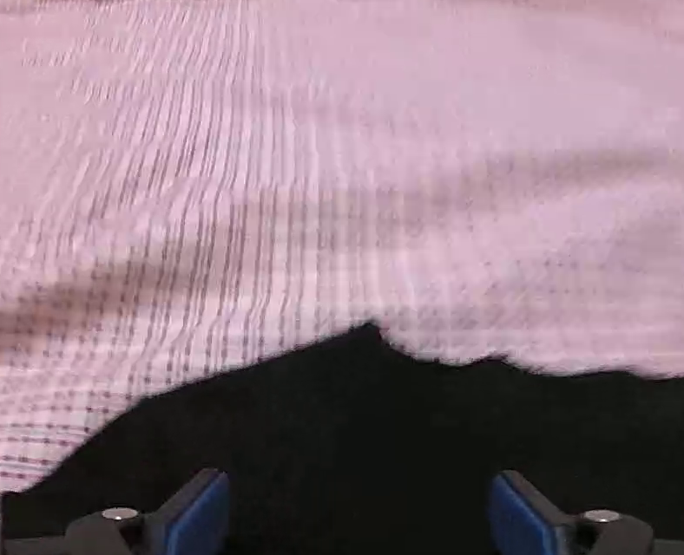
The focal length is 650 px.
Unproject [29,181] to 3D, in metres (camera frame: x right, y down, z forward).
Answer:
(-0.167, -0.055, 0.322)

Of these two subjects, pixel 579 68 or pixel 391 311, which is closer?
pixel 391 311

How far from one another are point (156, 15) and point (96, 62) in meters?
0.136

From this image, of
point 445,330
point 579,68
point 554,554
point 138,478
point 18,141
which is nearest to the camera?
point 554,554

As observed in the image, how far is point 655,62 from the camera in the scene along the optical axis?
0.500 metres

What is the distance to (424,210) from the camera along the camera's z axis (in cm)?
28.7

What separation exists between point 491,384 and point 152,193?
17.8cm

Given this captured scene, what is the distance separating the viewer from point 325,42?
1.623 ft

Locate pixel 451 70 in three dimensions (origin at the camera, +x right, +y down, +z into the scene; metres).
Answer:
(0.076, -0.147, 0.442)

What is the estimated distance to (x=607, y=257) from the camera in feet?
0.878

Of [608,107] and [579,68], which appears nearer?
[608,107]

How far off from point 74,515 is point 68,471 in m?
0.020

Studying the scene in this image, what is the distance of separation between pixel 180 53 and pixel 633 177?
13.35 inches

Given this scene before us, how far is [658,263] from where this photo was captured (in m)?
0.268

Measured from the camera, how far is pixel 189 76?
430mm

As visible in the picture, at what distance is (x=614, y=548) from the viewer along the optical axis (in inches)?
3.38

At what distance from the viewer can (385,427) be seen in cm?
19.3

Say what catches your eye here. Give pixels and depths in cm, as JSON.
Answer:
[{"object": "black garment", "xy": [622, 447], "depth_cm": 18.9}, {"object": "pink checked bedspread", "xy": [362, 134], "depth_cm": 34.4}]
